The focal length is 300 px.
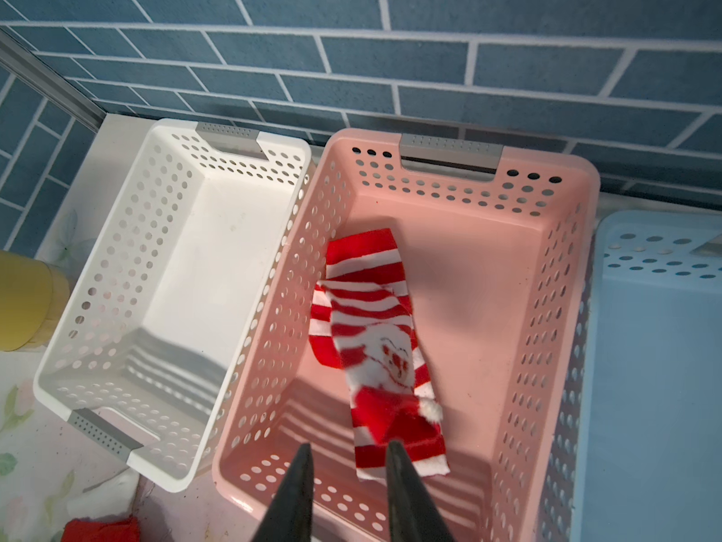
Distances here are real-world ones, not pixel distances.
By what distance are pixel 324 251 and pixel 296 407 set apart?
14.9cm

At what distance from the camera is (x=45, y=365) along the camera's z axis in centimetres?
27.6

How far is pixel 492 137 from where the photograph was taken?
302mm

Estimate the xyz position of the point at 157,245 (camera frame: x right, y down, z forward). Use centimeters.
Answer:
(-24.9, -2.9, 35.5)

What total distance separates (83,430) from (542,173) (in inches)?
17.29

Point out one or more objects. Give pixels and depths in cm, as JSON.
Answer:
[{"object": "pink basket", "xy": [584, 233], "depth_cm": 22.5}]

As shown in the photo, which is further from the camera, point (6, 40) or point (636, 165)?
point (6, 40)

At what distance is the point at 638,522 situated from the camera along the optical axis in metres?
0.234

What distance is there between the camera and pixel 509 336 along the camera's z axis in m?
0.287

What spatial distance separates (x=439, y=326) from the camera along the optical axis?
298 millimetres

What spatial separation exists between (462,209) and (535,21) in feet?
0.478

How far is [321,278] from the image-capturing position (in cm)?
31.2

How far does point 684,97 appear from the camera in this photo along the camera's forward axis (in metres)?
0.226

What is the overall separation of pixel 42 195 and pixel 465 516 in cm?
72.6

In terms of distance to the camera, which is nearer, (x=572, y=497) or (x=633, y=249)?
(x=572, y=497)

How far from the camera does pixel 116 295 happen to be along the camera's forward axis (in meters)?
0.324

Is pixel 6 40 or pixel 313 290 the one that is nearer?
pixel 313 290

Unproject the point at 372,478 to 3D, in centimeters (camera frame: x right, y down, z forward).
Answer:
(0.9, 16.4, 25.5)
